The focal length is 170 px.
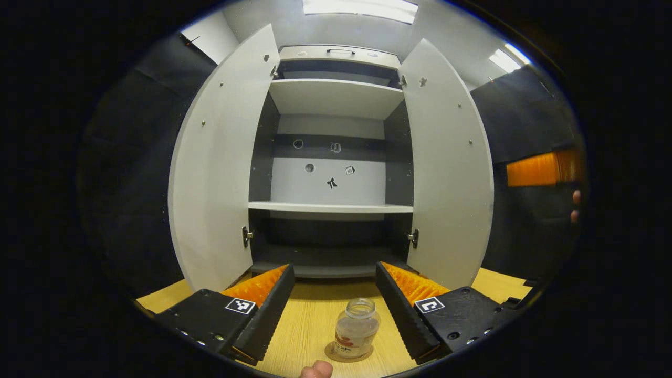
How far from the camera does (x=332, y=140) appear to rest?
0.655 metres

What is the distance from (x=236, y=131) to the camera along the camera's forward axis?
284 mm

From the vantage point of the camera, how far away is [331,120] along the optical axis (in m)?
0.650

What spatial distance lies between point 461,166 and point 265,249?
1.993ft

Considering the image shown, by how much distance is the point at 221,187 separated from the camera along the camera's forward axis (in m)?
0.253

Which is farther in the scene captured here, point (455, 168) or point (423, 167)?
point (423, 167)

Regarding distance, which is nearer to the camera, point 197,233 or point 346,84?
point 197,233

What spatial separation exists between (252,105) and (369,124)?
0.503 m

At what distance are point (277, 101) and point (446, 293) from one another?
70.7cm

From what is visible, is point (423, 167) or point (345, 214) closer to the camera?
point (423, 167)

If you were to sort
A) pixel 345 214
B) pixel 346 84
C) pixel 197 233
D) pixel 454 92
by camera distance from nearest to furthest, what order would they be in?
1. pixel 197 233
2. pixel 454 92
3. pixel 346 84
4. pixel 345 214

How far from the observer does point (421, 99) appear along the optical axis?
35.7 centimetres

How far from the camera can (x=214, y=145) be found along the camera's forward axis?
0.709ft

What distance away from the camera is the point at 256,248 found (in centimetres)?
41.9

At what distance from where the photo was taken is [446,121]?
27.7cm

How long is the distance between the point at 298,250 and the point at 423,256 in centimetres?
40.0

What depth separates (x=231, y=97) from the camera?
22.5 centimetres

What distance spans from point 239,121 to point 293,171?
36.7 centimetres

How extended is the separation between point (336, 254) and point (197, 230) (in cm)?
43.9

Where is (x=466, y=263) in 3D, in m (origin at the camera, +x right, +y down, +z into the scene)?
(0.236, 0.147, 0.204)

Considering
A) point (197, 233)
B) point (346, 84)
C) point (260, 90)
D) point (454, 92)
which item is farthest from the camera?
point (346, 84)

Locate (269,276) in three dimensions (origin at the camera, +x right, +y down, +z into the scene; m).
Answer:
(-0.055, 0.081, 0.116)

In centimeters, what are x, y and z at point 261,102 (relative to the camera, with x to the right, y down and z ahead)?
(-21.0, -28.7, 38.0)
